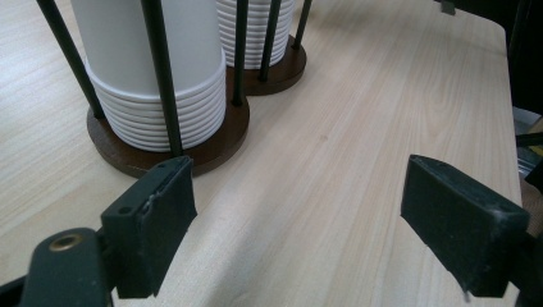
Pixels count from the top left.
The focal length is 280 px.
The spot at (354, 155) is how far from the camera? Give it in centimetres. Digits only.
21.0
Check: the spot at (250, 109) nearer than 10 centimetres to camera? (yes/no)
No.
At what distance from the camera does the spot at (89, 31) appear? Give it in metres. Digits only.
0.121
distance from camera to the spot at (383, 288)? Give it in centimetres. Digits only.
15.1
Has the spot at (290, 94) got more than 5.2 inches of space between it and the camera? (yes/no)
Yes.
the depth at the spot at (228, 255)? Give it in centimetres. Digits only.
14.9
